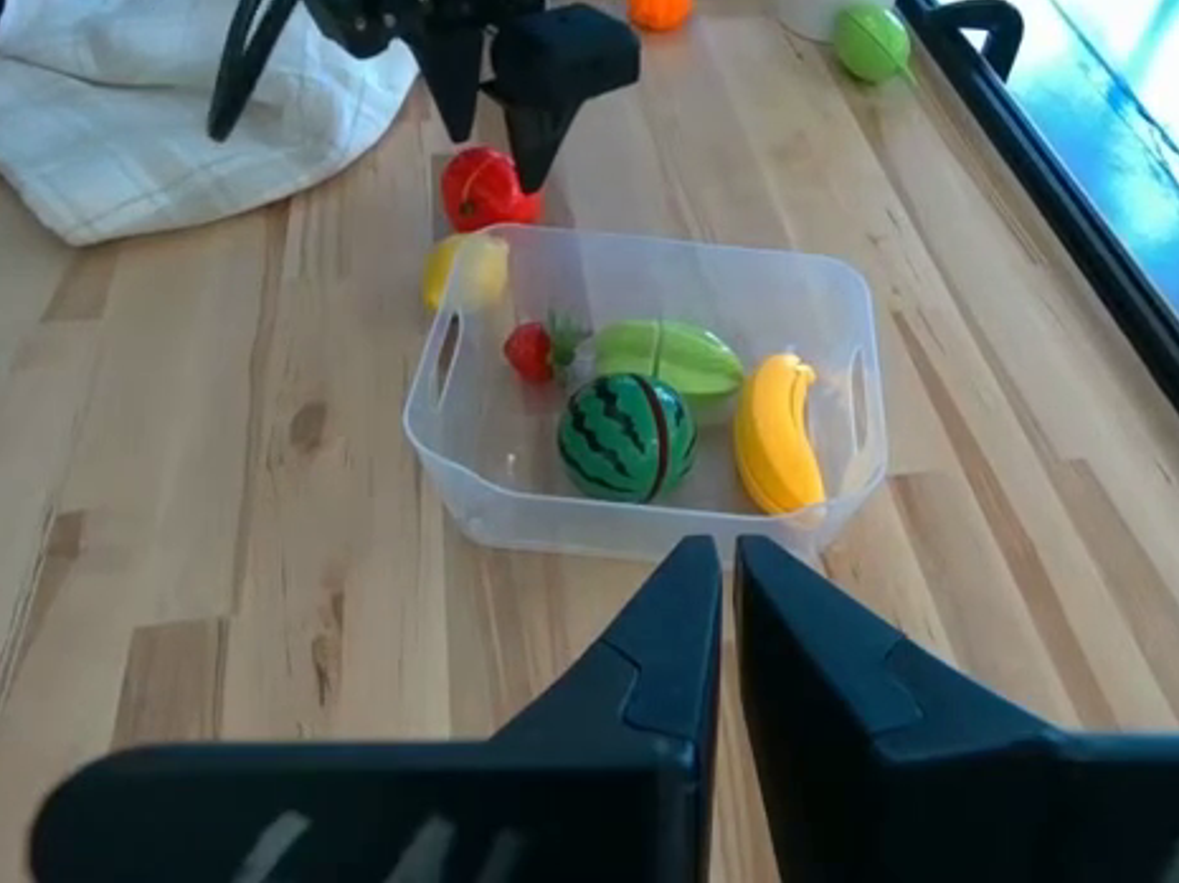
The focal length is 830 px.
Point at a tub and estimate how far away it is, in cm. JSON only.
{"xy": [655, 386], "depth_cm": 38.4}
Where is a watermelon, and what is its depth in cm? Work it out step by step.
Location: (627, 440)
Endpoints: (559, 437), (695, 437)
Size in pixels = 695 - 559 = 136 px
Real size ≈ 6.5 cm
Depth = focal length * real size / size in pixels = 830 * 6.5 / 136 = 39.7 cm
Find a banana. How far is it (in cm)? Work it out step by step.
Location: (777, 437)
Endpoints: (735, 438), (808, 431)
Size in pixels = sqrt((808 - 735)^2 + (438 - 431)^2) = 73 px
Real size ≈ 3.5 cm
Depth = focal length * real size / size in pixels = 830 * 3.5 / 73 = 39.8 cm
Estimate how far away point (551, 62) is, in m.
0.370
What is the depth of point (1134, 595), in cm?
39.7
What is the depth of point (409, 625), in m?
0.362
